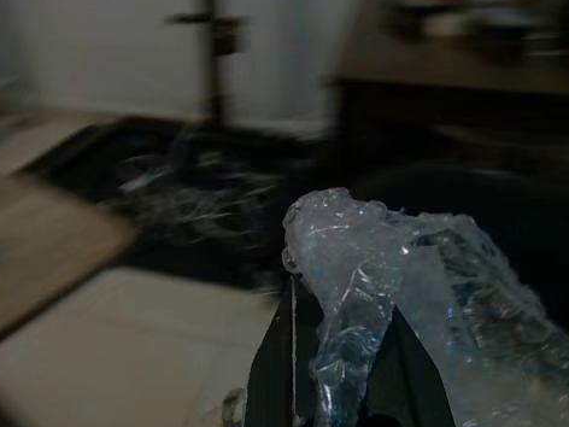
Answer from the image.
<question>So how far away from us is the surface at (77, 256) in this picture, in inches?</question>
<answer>14.6 inches</answer>
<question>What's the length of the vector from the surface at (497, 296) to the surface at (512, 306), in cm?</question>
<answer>0.5 centimetres</answer>
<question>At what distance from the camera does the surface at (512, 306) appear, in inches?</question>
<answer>4.8 inches</answer>
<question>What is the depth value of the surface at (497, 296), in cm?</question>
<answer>12.1 centimetres</answer>
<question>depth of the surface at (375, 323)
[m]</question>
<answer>0.079 metres</answer>
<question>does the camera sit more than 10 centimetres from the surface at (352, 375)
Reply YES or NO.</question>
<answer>NO</answer>
